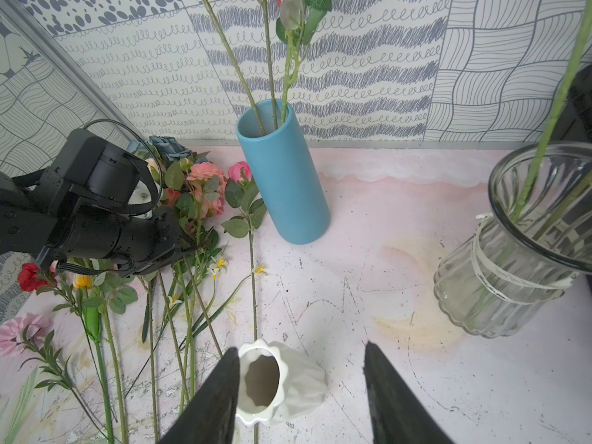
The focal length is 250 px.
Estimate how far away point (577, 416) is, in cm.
25.8
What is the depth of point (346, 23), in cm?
38.0
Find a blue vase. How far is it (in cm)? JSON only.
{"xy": [278, 158], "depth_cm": 28.8}
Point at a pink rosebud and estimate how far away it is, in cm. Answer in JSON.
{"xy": [239, 173], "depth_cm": 50.3}
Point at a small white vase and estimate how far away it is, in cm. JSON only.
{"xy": [283, 384], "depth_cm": 17.6}
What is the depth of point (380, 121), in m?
0.501
